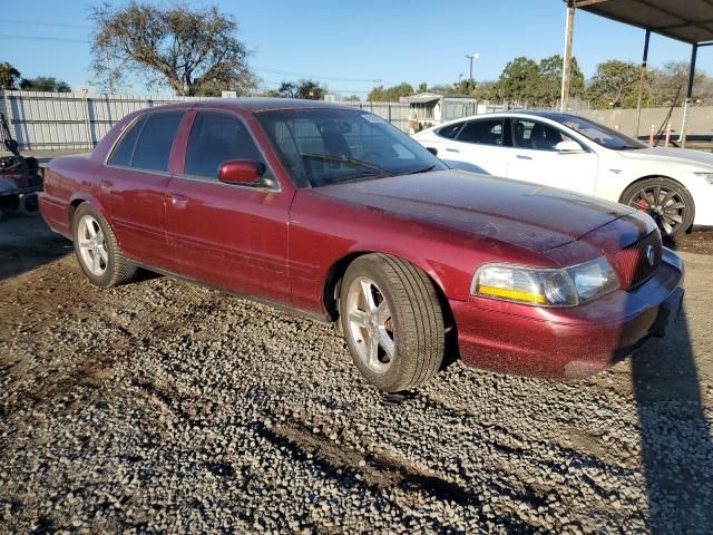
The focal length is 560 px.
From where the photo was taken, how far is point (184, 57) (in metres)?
34.1

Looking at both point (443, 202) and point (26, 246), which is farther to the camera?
point (26, 246)

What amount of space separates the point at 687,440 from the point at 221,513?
2.01 meters

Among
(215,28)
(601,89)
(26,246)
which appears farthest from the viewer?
(601,89)

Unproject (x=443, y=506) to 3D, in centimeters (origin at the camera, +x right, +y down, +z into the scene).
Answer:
(33, 90, 211)

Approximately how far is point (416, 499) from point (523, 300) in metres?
0.97

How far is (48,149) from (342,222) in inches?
797

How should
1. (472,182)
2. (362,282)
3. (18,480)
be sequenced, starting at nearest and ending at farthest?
(18,480) → (362,282) → (472,182)

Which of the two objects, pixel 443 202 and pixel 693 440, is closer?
pixel 693 440

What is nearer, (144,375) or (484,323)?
(484,323)

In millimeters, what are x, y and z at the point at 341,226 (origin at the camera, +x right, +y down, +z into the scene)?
(-81, -218, 2994)

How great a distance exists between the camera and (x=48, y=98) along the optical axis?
63.0ft

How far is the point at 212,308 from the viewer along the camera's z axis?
4.29 meters

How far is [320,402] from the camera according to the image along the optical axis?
2.89 m

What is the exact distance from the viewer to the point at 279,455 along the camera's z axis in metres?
2.44

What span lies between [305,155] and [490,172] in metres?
4.19

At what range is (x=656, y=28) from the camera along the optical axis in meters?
14.6

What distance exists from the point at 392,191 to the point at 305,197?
1.65 ft

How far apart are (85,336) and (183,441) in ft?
5.37

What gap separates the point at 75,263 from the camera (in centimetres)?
561

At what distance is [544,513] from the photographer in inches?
81.5

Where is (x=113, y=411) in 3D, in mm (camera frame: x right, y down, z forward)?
(-1227, 727, 2820)

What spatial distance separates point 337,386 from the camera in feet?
10.1
